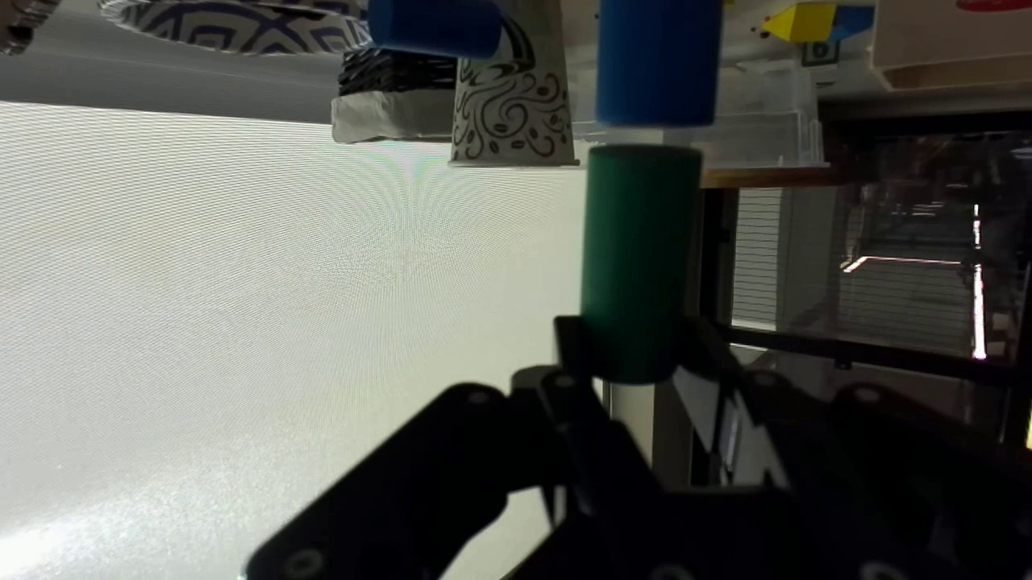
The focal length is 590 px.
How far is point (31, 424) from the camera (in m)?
0.53
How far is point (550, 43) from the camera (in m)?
0.36
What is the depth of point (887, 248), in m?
1.28
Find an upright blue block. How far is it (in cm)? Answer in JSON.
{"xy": [660, 65], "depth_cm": 13.3}
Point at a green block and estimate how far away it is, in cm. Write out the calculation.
Location: (641, 258)
Edge pixels: (629, 383), (646, 145)
Span in the image = √((646 − 629)² + (383 − 145)²) = 239 px
Physical span ≈ 6.0 cm
Depth = focal length × physical span / span in the image = 590 × 6.0 / 239 = 14.8 cm
